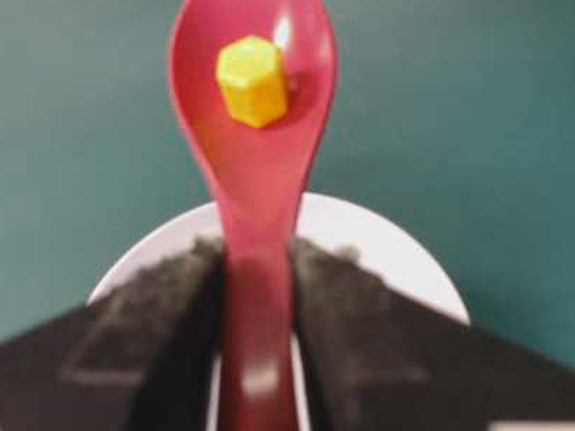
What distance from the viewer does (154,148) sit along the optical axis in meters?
0.48

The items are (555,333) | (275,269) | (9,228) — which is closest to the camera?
(275,269)

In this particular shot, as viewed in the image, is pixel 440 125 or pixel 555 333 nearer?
pixel 555 333

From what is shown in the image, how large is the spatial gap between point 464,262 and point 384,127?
0.09m

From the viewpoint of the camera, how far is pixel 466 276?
0.42 meters

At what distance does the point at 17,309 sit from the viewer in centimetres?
43.7

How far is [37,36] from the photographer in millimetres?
529

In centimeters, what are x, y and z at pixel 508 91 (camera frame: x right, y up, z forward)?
(11.2, 6.3, 47.3)

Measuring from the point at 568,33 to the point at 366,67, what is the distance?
0.11 meters

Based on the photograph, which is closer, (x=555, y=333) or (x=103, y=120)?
(x=555, y=333)

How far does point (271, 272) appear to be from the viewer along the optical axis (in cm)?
15.9

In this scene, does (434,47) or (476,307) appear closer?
(476,307)

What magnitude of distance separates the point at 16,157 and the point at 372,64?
0.636 ft

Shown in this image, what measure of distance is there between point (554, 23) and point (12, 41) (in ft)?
0.99

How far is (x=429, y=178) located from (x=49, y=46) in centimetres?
23.0

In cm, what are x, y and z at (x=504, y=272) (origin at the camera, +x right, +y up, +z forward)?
(9.8, -2.6, 42.0)

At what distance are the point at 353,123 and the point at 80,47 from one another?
0.17 m

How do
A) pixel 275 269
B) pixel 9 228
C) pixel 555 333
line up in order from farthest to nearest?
pixel 9 228, pixel 555 333, pixel 275 269

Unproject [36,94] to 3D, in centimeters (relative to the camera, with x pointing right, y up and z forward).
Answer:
(-13.8, 6.6, 50.6)

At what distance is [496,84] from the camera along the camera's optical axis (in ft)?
1.56

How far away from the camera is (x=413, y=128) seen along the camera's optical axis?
18.41 inches

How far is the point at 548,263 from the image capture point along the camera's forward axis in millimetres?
420

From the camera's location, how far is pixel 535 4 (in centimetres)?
50.2
